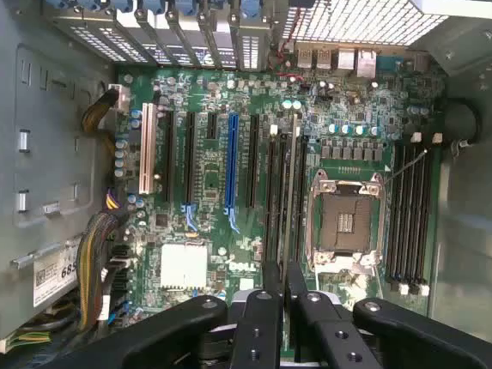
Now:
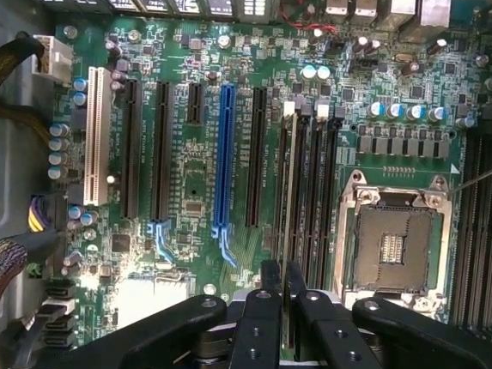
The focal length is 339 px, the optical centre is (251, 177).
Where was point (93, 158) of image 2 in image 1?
[145, 162]
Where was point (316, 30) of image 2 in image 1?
[291, 78]
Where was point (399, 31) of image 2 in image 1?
[348, 76]
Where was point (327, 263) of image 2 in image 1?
[301, 232]
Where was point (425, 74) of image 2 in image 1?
[366, 104]
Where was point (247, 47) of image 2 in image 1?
[246, 87]
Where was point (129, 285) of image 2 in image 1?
[167, 248]
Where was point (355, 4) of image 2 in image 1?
[317, 60]
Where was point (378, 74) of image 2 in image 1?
[334, 104]
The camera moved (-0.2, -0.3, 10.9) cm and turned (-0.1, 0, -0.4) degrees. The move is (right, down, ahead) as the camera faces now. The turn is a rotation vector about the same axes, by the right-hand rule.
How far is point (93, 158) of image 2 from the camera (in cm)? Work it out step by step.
Match in image 1: (145, 162)
Lens distortion: small
With the camera's turn undone = (145, 162) rotated by (0.1, 0, 0.4) degrees = (145, 161)
Shift in x = 145 - 93 = 52 px
Pixels from centre = 145 - 251 = -106 px
Depth = (focal length * move right - pixels from centre * move ahead) / shift = (339 * (-0.2) - (-106) * 10.9) / 52 = (-67.8 - (-1155.4)) / 52 = 1087.6 / 52 = 20.9 cm
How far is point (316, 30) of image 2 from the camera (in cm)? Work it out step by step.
Match in image 1: (291, 78)
Lens distortion: small
With the camera's turn undone = (291, 78) rotated by (0.1, 0, 0.4) degrees = (292, 78)
Shift in y = 78 - 30 = 48 px
Pixels from centre = 78 - 177 = -99 px
Depth = (focal length * move down - pixels from centre * move ahead) / shift = (339 * (-0.3) - (-99) * 10.9) / 48 = (-101.7 - (-1079.1)) / 48 = 977.4 / 48 = 20.4 cm
